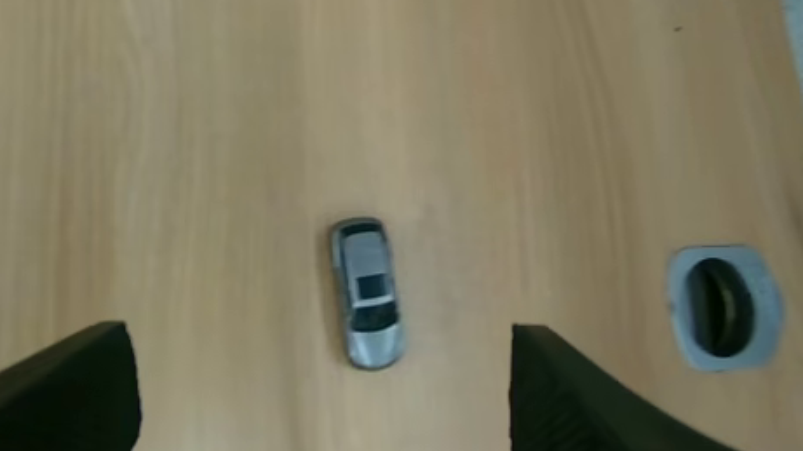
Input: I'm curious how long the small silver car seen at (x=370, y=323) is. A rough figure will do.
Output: Lengthwise, the small silver car seen at (x=370, y=323) comes in at around 7 cm.
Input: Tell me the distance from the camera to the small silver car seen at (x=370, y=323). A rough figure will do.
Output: The camera's distance to the small silver car seen at (x=370, y=323) comes out to 30 cm.
